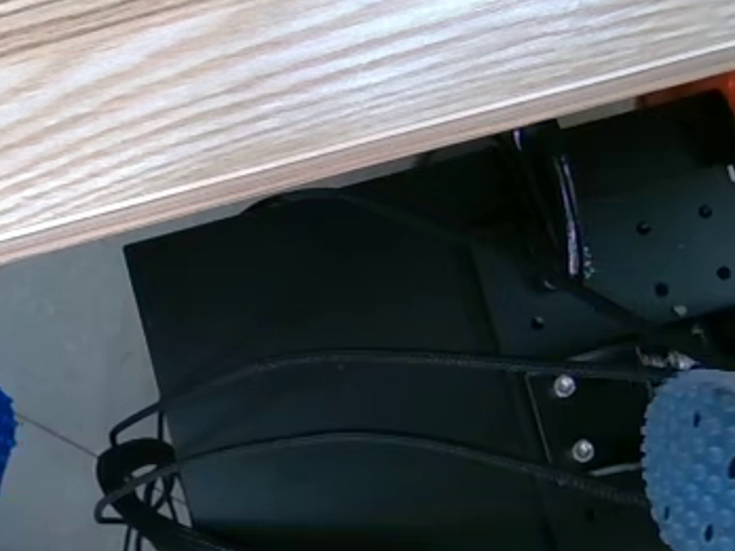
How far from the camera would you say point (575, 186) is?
403 mm
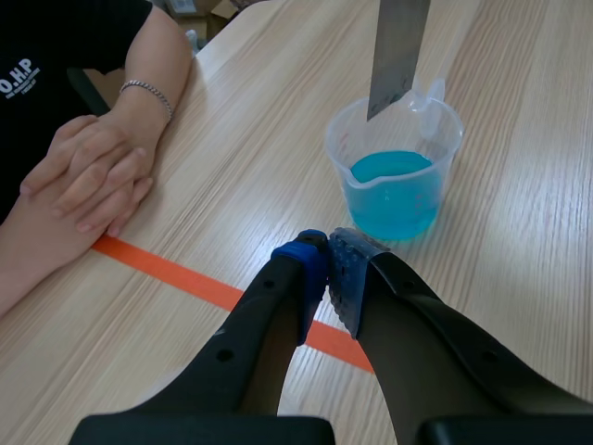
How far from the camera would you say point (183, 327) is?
294 mm
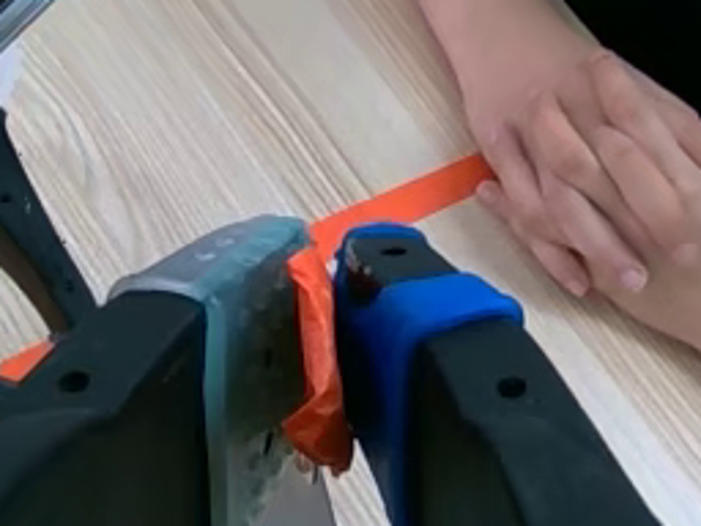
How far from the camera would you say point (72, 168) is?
466 mm
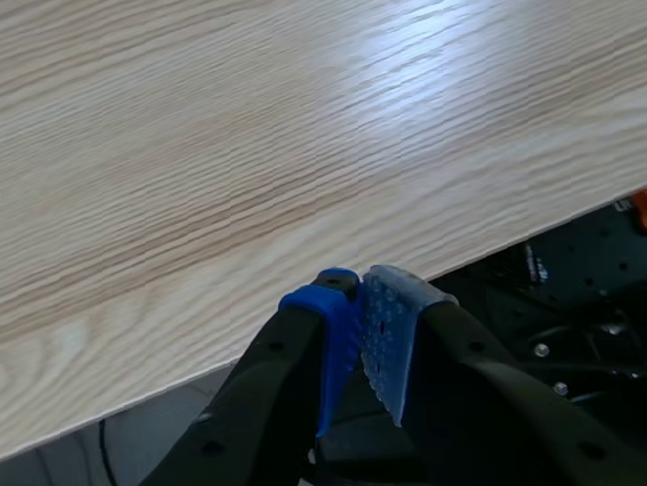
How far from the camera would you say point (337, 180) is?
190 mm
